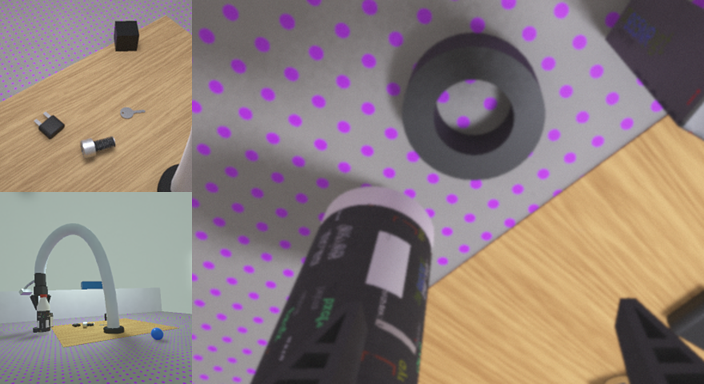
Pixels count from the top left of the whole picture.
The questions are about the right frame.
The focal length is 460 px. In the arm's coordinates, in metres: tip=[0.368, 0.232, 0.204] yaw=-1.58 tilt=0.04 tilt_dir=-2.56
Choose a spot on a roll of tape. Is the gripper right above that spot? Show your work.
Roll of tape: pixel (459, 146)
Where the gripper would land: (483, 134)
Gap right in the image ≈ -0.010 m
Gap up in the image ≈ 0.001 m
Image right, in the arm's axes = (cos(yaw), sin(yaw)) = (cos(-1.58), sin(-1.58)) = (-0.009, -1.000)
Image up, in the arm's axes = (-sin(yaw), cos(yaw)) = (1.000, -0.009)
Move = gap right · image right + gap up · image up = -0.010 · (-0.009, -1.000) + 0.001 · (1.000, -0.009) = (0.001, 0.010) m
Goal = tip + move = (0.368, 0.232) + (0.001, 0.010) = (0.369, 0.242) m
Length of the move = √(0.001² + 0.010²) = 0.010 m
Lined up (within 0.02 m)? 0.010 < 0.02, so yes
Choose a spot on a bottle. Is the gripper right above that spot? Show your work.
Bottle: pixel (392, 287)
Where the gripper would land: (483, 134)
Gap right in the image ≈ -0.037 m
Gap up in the image ≈ -0.033 m
Image right, in the arm's axes = (cos(yaw), sin(yaw)) = (cos(-1.58), sin(-1.58)) = (-0.009, -1.000)
Image up, in the arm's axes = (-sin(yaw), cos(yaw)) = (1.000, -0.009)
Move = gap right · image right + gap up · image up = -0.037 · (-0.009, -1.000) + (-0.033) · (1.000, -0.009) = (-0.033, 0.037) m
Goal = tip + move = (0.368, 0.232) + (-0.033, 0.037) = (0.335, 0.269) m
Length of the move = √((-0.033)² + 0.037²) = 0.050 m
Lined up (within 0.02 m)? 0.050 ≥ 0.02, so no
